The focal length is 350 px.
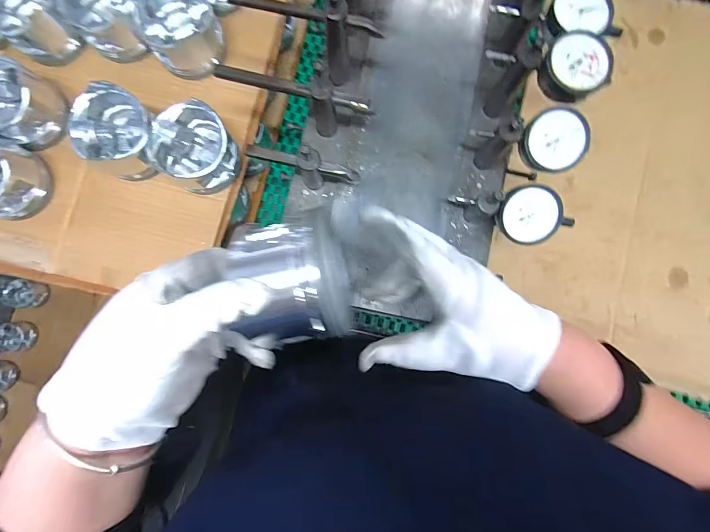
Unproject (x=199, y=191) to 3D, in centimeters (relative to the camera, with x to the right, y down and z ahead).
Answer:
(-19.6, -9.4, 44.2)

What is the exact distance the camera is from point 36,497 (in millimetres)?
193

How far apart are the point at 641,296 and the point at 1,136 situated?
858 mm

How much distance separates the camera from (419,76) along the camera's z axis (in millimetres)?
381

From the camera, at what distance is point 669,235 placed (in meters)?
0.527

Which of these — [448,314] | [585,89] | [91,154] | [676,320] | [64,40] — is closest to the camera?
[448,314]

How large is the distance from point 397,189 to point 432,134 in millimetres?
70

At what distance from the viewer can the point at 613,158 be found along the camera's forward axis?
21.55 inches

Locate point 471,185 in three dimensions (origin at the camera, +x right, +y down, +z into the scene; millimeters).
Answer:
(125, -87, 377)

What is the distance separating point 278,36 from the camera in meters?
0.460

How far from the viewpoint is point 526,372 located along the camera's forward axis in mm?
232

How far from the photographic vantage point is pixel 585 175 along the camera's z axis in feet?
1.736

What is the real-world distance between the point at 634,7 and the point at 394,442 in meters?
0.745

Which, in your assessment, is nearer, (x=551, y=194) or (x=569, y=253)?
(x=551, y=194)

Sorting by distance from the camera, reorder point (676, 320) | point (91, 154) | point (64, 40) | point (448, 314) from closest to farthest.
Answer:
1. point (448, 314)
2. point (91, 154)
3. point (64, 40)
4. point (676, 320)

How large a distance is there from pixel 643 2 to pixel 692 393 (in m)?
0.604

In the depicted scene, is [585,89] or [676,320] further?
[676,320]

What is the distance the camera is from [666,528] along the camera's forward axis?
17.7 cm

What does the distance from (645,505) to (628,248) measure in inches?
17.73

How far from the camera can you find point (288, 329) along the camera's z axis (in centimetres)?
21.1

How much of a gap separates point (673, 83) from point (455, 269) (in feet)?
2.044

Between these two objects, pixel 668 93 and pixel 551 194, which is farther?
pixel 668 93

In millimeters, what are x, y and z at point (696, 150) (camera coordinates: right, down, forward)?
(541, -183, 557)
